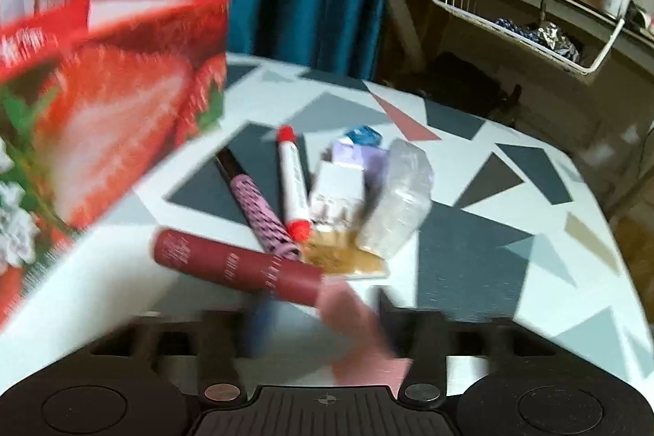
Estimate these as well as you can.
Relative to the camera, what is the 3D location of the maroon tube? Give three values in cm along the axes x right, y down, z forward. [-4.6, 2.7, 18.4]
